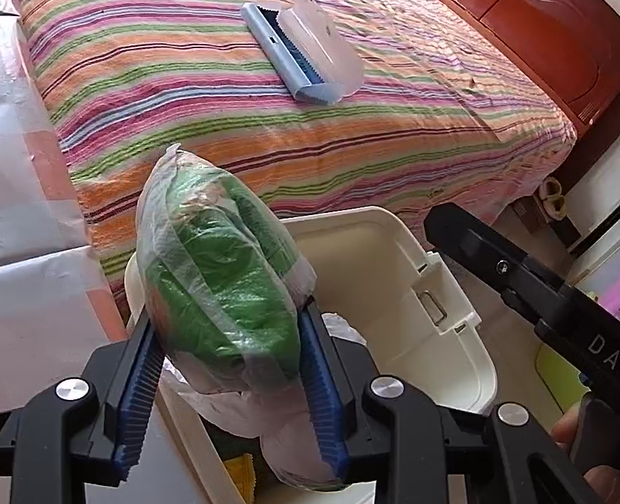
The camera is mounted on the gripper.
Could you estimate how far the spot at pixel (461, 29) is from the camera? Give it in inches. 59.9 inches.
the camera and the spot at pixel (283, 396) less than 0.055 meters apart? No.
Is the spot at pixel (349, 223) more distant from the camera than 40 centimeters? No.
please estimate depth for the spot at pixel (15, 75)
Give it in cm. 21.9 centimeters.
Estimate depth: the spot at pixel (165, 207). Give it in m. 0.101 meters.
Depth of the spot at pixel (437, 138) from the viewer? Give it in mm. 540 millimeters.
